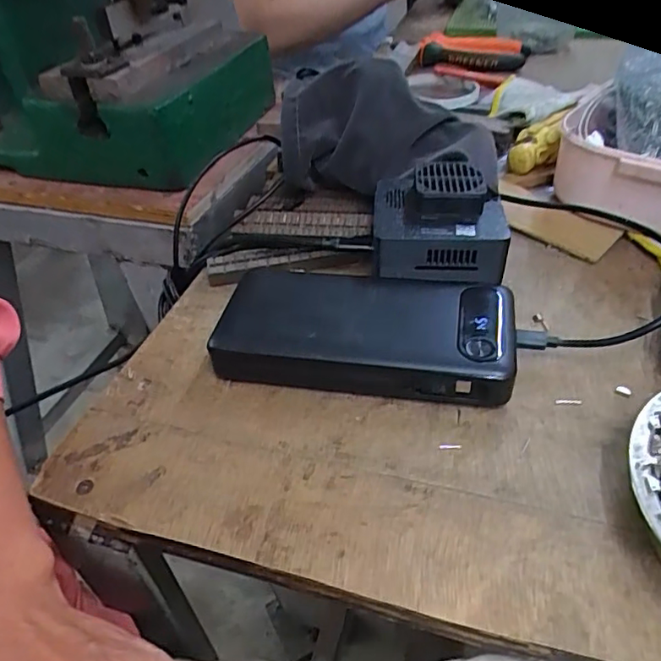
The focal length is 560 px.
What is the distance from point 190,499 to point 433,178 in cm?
22.1

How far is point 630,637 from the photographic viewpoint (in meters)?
0.20

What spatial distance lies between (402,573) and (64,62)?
1.787 feet

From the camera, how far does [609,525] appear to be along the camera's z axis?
0.23 meters

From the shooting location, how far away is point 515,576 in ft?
0.70

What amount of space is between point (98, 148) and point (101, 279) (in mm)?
675

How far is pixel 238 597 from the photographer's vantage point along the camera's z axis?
452 mm

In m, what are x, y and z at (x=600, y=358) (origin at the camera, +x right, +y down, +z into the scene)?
(0.144, 0.015, 0.298)

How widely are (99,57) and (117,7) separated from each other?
0.12 m

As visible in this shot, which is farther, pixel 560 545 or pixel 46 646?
pixel 560 545

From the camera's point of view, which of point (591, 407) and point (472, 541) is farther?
point (591, 407)

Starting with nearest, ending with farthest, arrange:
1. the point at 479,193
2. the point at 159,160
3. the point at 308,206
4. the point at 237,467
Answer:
the point at 237,467
the point at 479,193
the point at 308,206
the point at 159,160

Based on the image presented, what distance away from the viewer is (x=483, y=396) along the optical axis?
10.57 inches

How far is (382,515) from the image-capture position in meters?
0.24

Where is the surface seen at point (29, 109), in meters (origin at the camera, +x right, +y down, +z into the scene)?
(-0.311, -0.228, 0.578)

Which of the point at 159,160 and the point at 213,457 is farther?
the point at 159,160

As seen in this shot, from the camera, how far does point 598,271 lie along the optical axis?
347 millimetres

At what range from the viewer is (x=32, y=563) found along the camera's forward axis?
0.23m

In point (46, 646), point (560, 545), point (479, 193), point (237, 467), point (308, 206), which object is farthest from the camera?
point (308, 206)

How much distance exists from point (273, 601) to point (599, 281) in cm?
34.2

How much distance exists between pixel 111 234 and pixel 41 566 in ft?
1.28

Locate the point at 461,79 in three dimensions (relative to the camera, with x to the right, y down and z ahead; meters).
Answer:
(0.123, -0.235, 0.526)

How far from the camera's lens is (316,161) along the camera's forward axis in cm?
39.1
